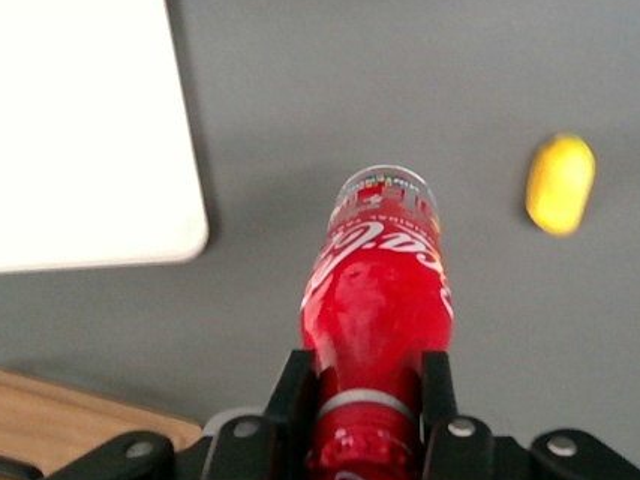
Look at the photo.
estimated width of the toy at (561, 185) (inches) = 2.1
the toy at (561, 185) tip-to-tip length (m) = 0.085
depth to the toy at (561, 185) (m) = 0.470
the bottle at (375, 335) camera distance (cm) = 15.6
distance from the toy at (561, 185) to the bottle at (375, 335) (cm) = 34.6
